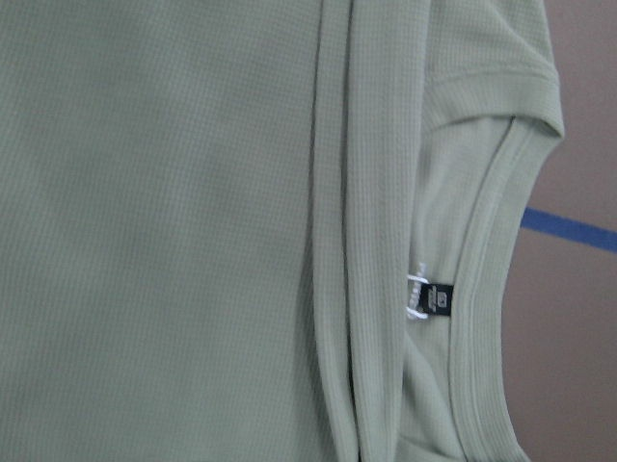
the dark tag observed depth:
20.0 cm.
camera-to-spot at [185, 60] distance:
18.1 cm.
